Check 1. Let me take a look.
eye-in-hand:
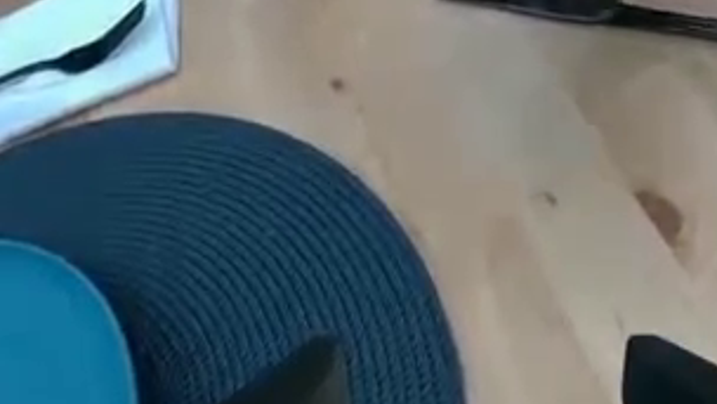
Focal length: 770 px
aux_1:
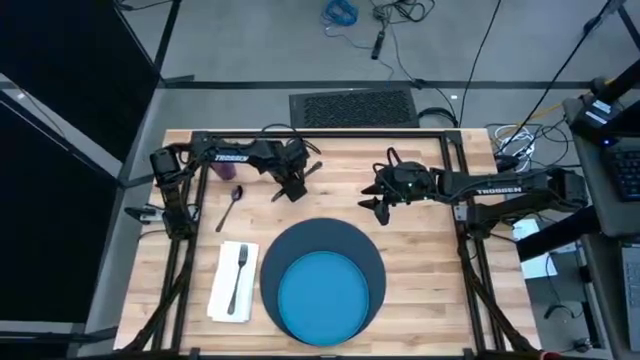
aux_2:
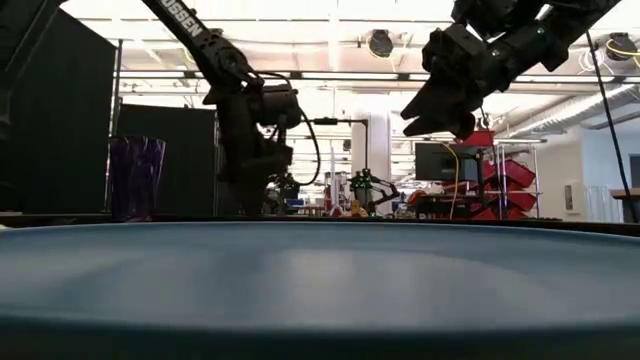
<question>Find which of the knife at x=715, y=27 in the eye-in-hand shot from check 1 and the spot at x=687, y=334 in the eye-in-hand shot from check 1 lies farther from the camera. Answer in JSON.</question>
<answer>{"answer": "knife at x=715, y=27 in the eye-in-hand shot from check 1"}</answer>
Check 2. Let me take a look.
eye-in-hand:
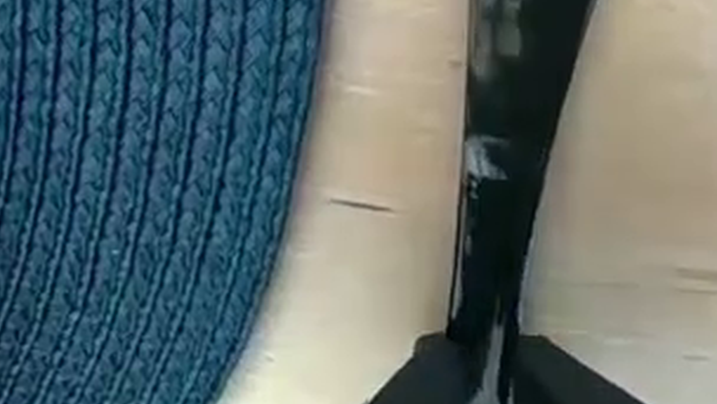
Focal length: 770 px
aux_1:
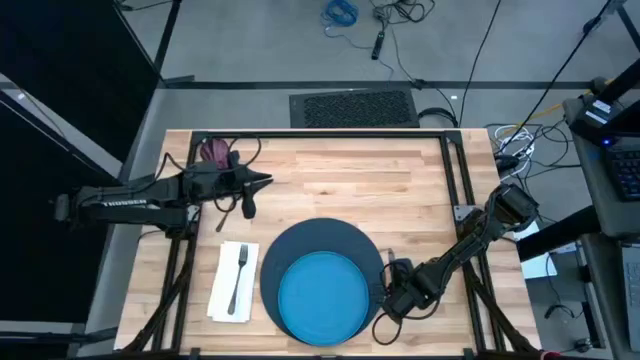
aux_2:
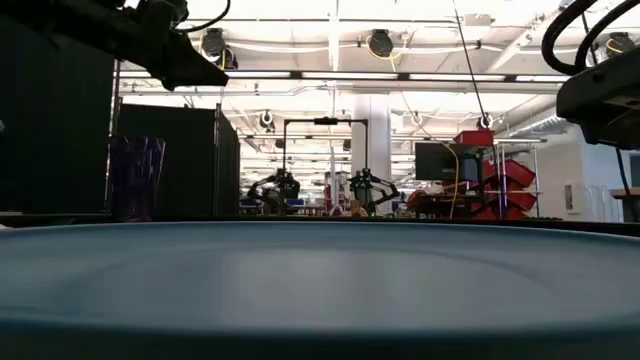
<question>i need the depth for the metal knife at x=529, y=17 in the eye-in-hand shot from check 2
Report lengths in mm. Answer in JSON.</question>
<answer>{"answer_mm": 93}</answer>
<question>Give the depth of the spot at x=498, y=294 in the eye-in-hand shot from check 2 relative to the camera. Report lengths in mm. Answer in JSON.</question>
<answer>{"answer_mm": 104}</answer>
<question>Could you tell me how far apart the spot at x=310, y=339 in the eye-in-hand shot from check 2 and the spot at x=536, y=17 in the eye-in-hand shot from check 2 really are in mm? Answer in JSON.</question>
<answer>{"answer_mm": 56}</answer>
